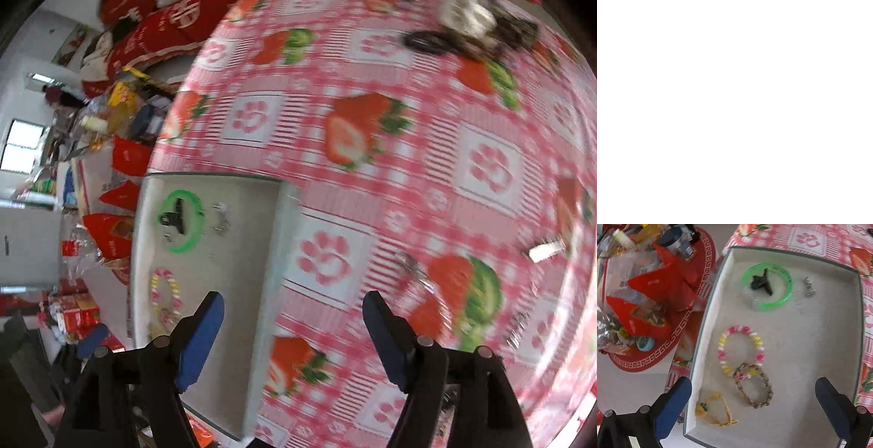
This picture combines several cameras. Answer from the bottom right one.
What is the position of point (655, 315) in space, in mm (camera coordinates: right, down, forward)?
(-257, -65, 425)

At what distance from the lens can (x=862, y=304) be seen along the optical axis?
0.483ft

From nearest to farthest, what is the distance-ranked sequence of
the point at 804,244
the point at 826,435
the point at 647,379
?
the point at 826,435 → the point at 804,244 → the point at 647,379

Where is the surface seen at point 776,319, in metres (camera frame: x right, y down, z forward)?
(0.057, -0.024, 0.200)

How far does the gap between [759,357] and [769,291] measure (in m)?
0.095

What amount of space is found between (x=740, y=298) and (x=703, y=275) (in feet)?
1.137

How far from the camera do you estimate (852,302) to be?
0.176 meters

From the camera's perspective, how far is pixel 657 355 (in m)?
0.486

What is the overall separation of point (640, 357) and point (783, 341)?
546 millimetres

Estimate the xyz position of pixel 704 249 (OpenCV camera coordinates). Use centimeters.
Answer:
(-13.6, -35.0, 53.2)

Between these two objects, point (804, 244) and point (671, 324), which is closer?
point (804, 244)

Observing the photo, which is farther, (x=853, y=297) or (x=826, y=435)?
(x=853, y=297)

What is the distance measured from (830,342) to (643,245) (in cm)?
68.1

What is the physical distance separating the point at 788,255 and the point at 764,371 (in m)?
0.173

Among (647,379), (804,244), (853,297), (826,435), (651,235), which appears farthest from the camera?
(647,379)

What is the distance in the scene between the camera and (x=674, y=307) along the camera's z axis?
442mm

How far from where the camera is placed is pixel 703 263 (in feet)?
1.684

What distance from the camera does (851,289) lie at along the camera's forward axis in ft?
0.585

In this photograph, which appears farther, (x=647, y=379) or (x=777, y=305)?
(x=647, y=379)

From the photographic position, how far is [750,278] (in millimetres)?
212

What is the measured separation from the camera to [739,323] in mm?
211

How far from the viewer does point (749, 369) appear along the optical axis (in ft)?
0.627

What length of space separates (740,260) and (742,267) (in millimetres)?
14
